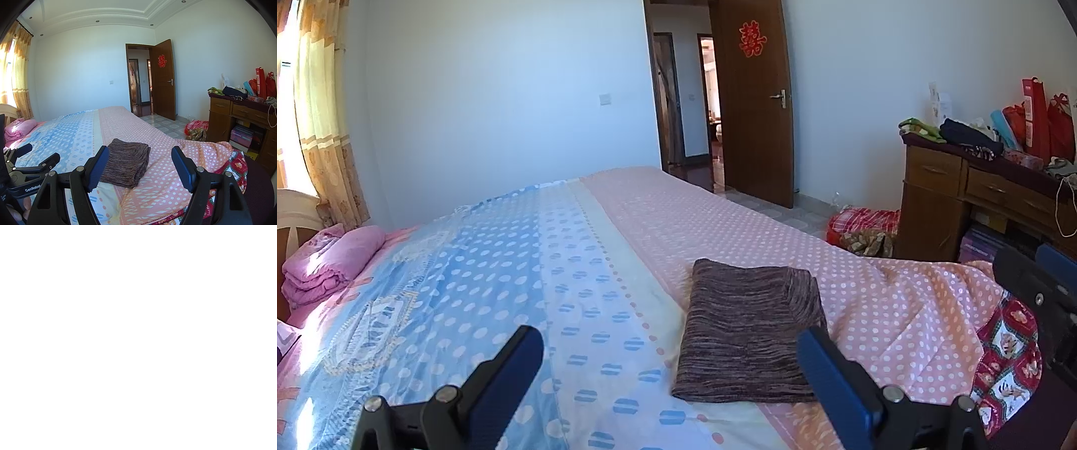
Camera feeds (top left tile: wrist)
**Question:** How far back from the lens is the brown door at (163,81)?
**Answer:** 2554mm.

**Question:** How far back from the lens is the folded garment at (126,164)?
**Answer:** 415mm.

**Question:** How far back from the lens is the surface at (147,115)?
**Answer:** 3355mm.

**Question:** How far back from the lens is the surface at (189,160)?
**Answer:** 93mm.

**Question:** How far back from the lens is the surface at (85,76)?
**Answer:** 2134mm.

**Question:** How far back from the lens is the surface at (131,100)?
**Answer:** 2774mm.

